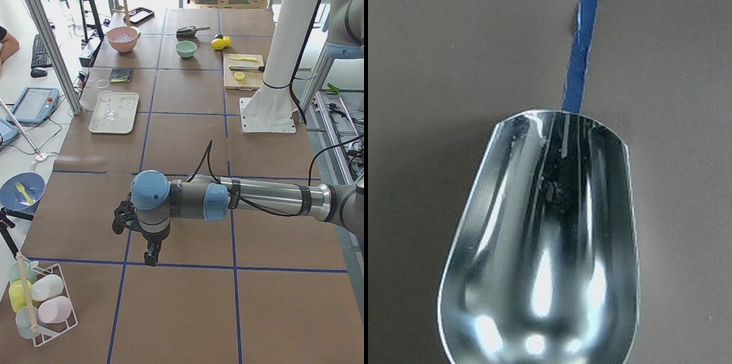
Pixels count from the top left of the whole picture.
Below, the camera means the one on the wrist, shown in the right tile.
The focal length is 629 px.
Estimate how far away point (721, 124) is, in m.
0.338
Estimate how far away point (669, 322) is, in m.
0.337
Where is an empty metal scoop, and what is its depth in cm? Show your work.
Pixel: (540, 278)
Edges: (453, 236), (638, 290)
Span in the image = sqrt((638 - 453)^2 + (290 - 236)^2) = 193 px
Real span ≈ 9.8 cm
Distance from the camera = focal length * real span / span in the image = 629 * 9.8 / 193 = 31.9 cm
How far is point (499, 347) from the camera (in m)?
0.314
